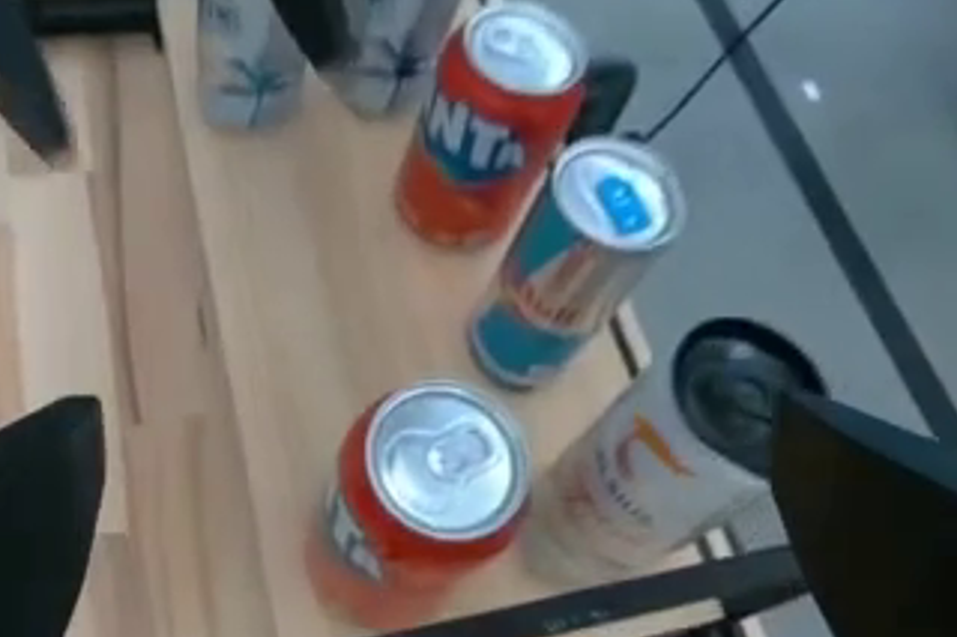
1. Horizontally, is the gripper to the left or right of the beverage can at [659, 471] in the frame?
left
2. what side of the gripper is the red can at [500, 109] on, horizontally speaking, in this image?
right
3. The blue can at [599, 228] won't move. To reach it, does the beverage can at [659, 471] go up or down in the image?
up
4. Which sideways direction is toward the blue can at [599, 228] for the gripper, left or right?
right
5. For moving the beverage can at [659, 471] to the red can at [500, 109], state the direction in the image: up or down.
up
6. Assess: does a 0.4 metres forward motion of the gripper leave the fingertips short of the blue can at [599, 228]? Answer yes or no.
no
